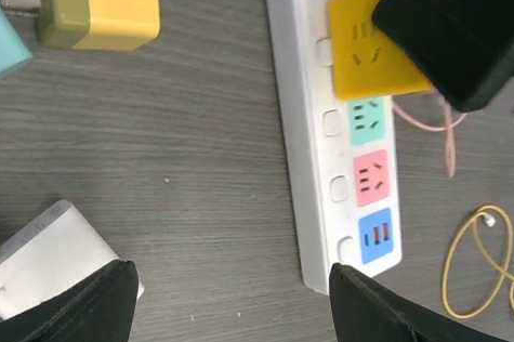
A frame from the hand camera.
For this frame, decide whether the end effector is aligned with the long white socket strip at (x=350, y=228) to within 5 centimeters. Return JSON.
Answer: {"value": false}
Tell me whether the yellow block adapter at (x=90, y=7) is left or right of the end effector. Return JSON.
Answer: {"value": "left"}
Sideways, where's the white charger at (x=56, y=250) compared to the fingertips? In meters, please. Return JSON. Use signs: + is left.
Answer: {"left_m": 0.077}
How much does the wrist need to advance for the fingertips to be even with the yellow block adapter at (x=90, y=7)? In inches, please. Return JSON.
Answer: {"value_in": 3.6}
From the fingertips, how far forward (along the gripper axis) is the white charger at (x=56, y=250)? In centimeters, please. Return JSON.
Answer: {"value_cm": 2.7}
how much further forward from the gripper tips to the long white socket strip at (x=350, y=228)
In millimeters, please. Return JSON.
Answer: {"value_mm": 95}
